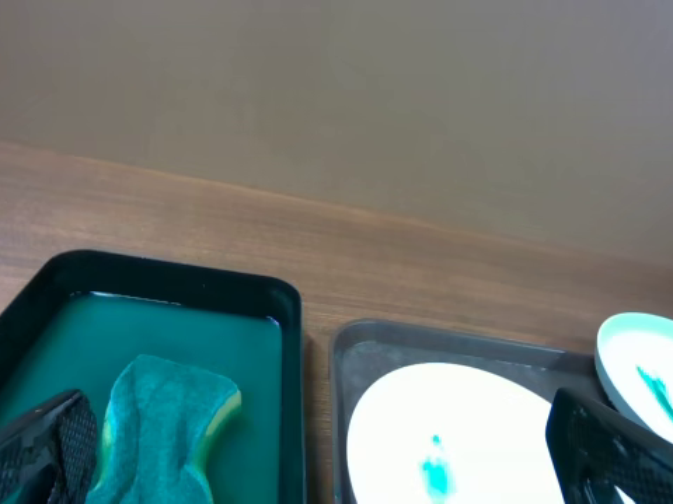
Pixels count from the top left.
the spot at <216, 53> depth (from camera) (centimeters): 51.4
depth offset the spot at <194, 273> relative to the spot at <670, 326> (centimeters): -10.0
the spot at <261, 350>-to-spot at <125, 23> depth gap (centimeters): 15.0
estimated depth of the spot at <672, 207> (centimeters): 65.4
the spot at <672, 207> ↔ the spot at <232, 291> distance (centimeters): 63.9
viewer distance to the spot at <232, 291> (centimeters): 35.9
